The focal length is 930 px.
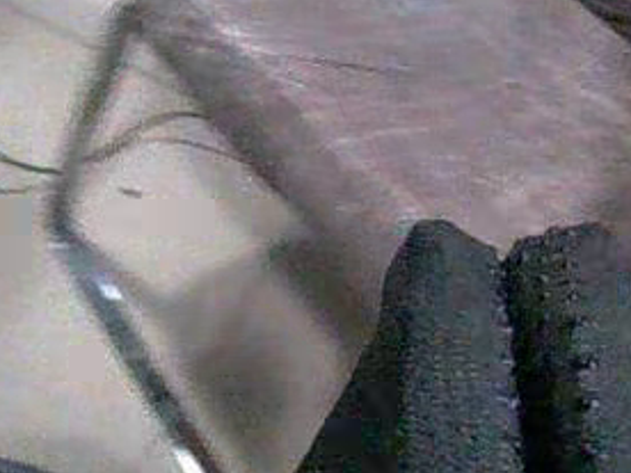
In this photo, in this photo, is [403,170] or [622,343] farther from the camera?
[403,170]

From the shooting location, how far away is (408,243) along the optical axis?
0.303 feet

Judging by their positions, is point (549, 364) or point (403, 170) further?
point (403, 170)

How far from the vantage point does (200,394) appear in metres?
0.969

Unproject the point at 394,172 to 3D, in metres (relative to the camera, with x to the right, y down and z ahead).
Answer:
(0.053, -0.043, 0.623)

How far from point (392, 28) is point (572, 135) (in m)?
0.171

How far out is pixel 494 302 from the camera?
0.081 metres

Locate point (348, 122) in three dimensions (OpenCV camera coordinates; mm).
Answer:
(24, -80, 645)

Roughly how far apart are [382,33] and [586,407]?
698 millimetres

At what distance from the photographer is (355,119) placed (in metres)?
0.650

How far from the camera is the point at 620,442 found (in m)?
0.062

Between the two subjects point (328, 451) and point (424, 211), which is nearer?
point (328, 451)

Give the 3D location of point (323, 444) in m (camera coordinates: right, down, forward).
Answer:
(0.001, 0.016, 0.072)

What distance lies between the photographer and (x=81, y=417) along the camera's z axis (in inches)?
36.16

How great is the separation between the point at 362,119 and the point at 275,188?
0.077 metres

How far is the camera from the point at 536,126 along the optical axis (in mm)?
710

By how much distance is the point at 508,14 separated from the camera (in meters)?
0.821

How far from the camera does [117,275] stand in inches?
40.71

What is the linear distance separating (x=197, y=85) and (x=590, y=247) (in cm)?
63.9

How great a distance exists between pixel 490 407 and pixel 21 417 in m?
0.897
